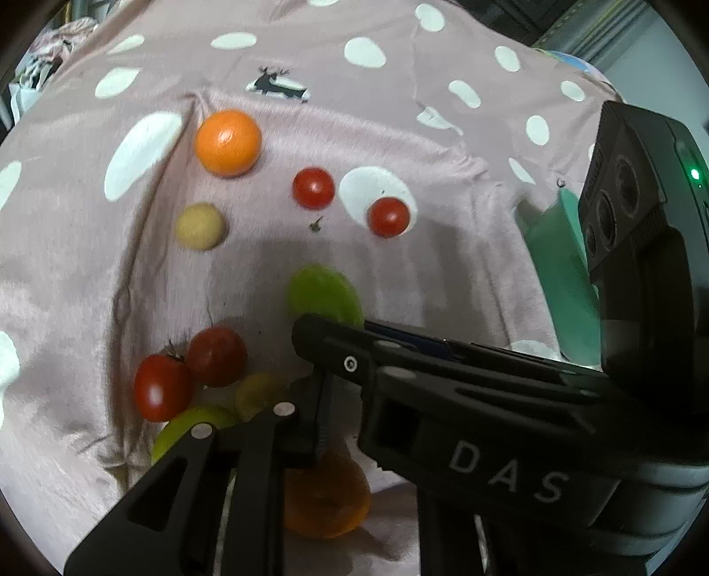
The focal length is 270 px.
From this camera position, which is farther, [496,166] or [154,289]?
[496,166]

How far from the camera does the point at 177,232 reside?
0.117 meters

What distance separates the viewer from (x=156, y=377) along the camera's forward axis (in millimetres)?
82

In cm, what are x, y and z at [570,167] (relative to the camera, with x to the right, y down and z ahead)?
(48.5, -27.9, 42.4)

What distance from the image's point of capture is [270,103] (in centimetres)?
16.0

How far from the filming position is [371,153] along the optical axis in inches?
8.19

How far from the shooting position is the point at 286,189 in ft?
0.560

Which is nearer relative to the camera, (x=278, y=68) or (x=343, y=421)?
(x=343, y=421)

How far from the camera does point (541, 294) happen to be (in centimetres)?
18.5

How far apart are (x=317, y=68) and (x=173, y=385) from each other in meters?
0.362

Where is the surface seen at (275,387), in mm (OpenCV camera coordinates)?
(-32, 40, 102)

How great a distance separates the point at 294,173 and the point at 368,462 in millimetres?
190

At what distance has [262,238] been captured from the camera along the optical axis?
150mm

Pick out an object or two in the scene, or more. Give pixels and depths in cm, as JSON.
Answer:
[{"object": "teal-green plate", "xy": [563, 275], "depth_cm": 17.8}]

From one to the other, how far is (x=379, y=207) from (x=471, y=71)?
46.0 cm

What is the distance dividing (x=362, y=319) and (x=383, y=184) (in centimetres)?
13.4

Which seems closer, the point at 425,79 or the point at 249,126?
the point at 249,126

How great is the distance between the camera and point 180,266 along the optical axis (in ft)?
0.402
